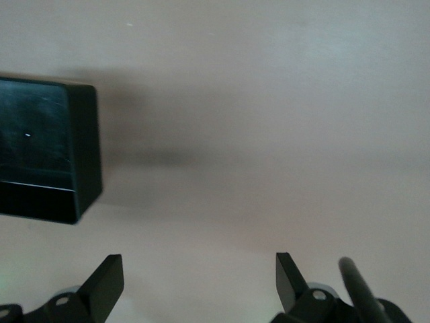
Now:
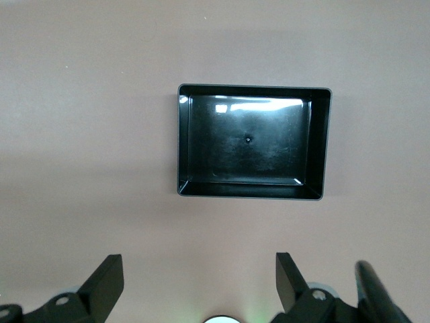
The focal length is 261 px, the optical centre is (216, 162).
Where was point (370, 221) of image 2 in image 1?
out of view
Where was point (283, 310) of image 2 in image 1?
on the gripper
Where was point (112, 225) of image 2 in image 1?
[186, 238]
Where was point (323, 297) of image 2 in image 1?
on the gripper
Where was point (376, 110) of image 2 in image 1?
out of view
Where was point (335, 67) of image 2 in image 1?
out of view
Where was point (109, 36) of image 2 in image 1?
out of view
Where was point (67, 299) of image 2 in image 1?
on the gripper
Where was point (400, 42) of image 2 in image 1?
out of view
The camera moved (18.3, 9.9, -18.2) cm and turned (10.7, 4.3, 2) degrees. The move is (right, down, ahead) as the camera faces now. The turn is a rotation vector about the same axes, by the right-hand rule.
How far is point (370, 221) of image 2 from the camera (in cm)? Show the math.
Same point in image 1: out of view, so can't triangulate
Depth by eye ≈ 67.3 cm
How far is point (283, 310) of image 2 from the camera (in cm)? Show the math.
Same point in image 1: it moves with the camera, so can't triangulate
Depth by eye ≈ 72.0 cm
